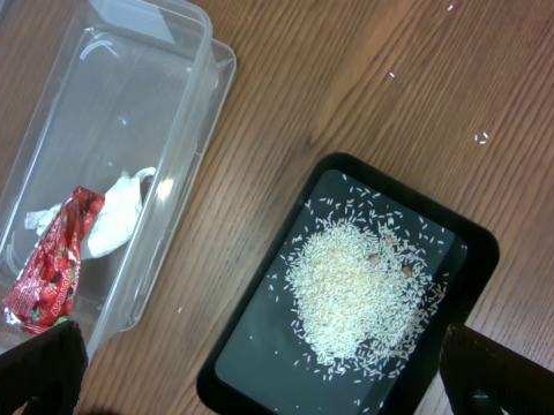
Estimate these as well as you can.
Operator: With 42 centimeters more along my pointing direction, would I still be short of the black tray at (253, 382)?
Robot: nope
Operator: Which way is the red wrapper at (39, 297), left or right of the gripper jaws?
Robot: left
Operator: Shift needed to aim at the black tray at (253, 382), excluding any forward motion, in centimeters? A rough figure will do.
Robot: left: 1, then down: 25
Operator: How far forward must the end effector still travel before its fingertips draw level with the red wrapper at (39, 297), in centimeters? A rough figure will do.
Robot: 19
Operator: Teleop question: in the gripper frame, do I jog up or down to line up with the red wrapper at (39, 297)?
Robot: down
